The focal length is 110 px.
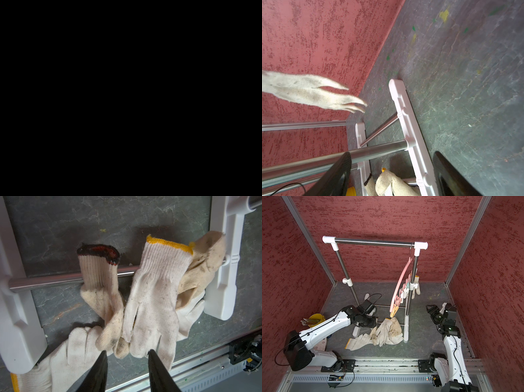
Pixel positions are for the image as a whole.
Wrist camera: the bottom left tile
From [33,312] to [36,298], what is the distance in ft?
0.068

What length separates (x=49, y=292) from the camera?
0.178 m

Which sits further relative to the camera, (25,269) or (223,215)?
(223,215)

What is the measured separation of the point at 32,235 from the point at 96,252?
0.113 metres

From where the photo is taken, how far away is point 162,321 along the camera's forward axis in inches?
6.80

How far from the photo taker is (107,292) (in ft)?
0.504

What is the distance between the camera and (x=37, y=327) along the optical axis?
17.3cm

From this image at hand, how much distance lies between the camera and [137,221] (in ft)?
0.626

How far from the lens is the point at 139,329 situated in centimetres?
17.7

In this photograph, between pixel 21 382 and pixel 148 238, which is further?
pixel 21 382

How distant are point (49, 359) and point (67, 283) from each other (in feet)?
0.424

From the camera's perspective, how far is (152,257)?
0.531 ft

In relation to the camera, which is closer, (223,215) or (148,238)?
(148,238)

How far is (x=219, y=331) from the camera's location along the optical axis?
0.998ft

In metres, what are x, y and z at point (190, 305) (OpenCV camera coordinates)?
(0.131, 0.024, 0.248)

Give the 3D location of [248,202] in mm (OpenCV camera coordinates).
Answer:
(173, -127, 168)

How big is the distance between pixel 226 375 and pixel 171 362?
31.0cm

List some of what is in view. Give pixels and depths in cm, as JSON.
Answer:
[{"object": "yellow-cuffed glove", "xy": [155, 291], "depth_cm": 16.6}]
